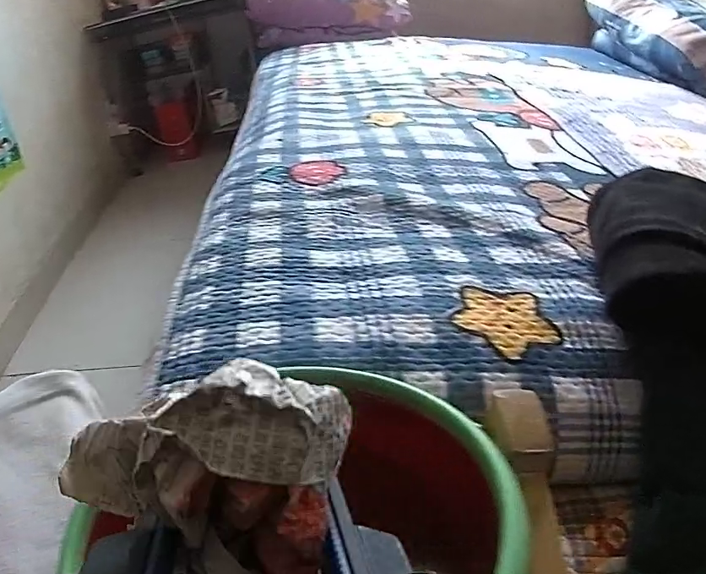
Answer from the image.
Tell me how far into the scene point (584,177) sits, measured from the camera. 0.716 metres
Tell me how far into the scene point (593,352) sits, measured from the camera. 0.403 metres
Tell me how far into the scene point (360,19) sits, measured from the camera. 1.796 metres
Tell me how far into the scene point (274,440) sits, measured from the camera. 0.086 metres
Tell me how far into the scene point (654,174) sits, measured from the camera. 0.454 metres
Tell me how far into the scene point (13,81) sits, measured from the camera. 1.281 metres
